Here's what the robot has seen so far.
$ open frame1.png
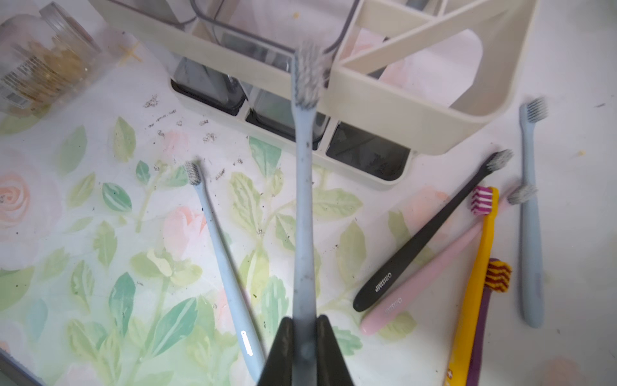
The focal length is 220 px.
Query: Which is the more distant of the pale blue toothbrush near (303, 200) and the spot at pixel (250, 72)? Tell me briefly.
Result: It would be the spot at pixel (250, 72).
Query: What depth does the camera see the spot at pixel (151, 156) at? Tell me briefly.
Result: About 20.8 cm from the camera.
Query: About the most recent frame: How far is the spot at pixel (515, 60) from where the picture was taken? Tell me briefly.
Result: It's about 9.0 cm away.
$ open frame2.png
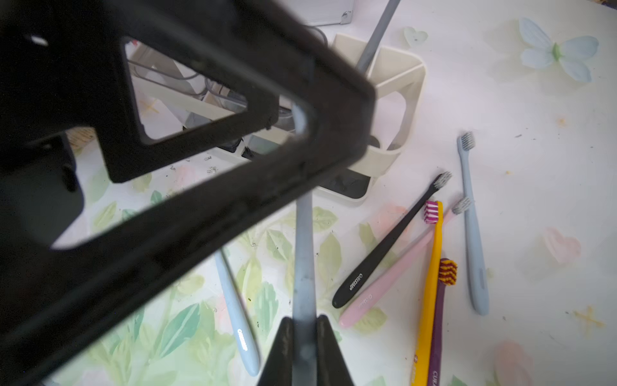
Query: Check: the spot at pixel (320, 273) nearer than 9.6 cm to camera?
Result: no
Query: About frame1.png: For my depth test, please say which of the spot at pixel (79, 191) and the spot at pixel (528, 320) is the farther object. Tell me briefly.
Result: It's the spot at pixel (79, 191).
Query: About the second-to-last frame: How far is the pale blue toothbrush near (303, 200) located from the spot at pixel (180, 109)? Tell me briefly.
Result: Best guess: 19.5 cm.
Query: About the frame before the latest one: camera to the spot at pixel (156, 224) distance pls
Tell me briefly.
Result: Looks like 19.8 cm.
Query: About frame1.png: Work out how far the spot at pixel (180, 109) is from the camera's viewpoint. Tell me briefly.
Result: About 21.4 cm from the camera.
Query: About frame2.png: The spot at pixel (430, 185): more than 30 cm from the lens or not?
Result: no
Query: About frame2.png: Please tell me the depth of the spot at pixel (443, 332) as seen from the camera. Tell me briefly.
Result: The camera is 21.0 cm from the spot at pixel (443, 332).
